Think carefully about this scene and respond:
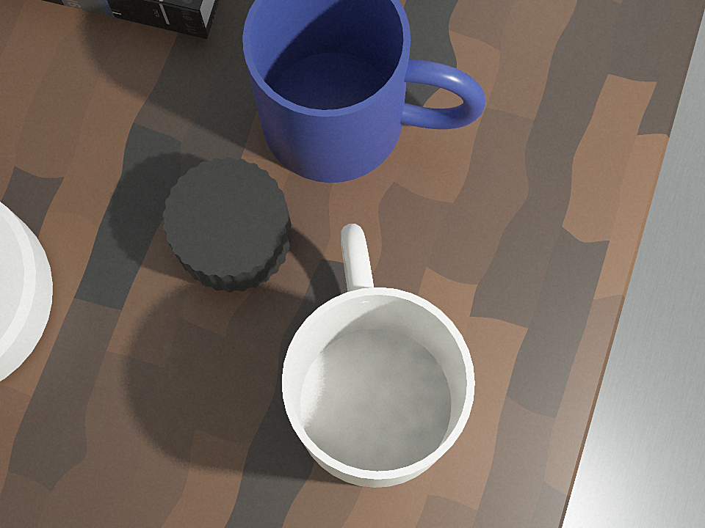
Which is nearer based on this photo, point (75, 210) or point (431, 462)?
point (431, 462)

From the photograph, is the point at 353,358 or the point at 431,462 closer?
the point at 431,462

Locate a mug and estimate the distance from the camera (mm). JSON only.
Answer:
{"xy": [377, 379], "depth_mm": 495}

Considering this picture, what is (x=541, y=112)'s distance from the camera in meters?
0.531

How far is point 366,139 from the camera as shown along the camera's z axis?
0.478m

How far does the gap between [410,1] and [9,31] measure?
0.205 meters

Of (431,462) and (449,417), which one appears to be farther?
(449,417)

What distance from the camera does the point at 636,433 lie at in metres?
1.348

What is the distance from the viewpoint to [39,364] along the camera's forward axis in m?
0.502

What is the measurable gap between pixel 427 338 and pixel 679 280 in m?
1.001

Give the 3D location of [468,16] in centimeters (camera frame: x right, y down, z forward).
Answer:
(5.9, -12.6, 54.4)

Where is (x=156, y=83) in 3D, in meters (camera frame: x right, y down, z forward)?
(-0.098, -0.091, 0.537)

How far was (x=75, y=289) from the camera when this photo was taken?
511 millimetres

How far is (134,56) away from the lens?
540 millimetres

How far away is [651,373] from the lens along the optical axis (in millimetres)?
1367

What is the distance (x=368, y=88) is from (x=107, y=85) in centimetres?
13.1

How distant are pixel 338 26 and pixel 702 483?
1.014m

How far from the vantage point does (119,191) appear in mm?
523
